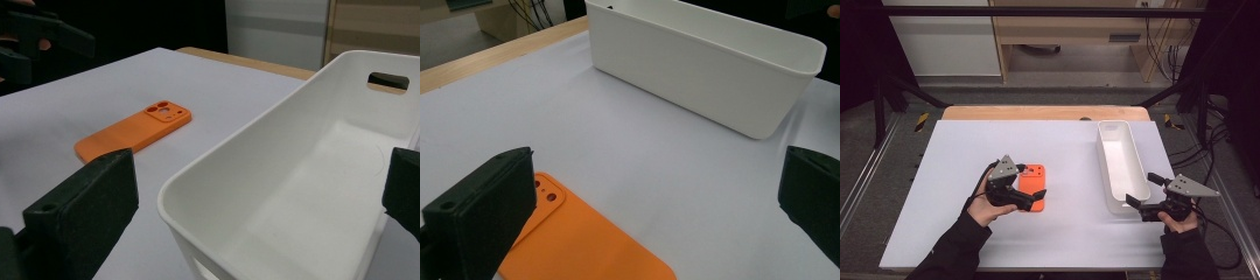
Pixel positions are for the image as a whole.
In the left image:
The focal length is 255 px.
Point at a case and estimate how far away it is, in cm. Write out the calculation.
Location: (132, 132)
Opposite edges: (80, 159), (185, 108)
Apparent span = √((185 - 80)² + (159 - 108)²) = 117 px
Real span ≈ 15.2 cm
Distance = focal length × real span / apparent span = 255 × 15.2 / 117 = 33.1 cm
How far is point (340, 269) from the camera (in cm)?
18.1
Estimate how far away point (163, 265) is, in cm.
19.5
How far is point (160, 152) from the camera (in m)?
0.317
